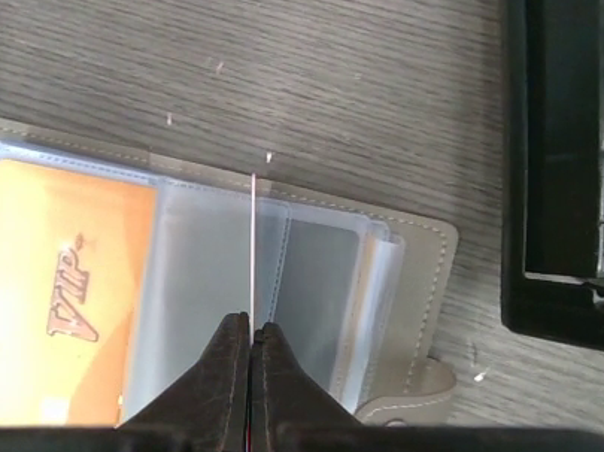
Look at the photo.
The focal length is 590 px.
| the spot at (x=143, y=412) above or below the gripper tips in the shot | below |
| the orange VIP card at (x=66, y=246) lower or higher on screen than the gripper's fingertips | higher |
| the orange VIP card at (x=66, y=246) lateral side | left |
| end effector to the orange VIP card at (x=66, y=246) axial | 0.037 metres |
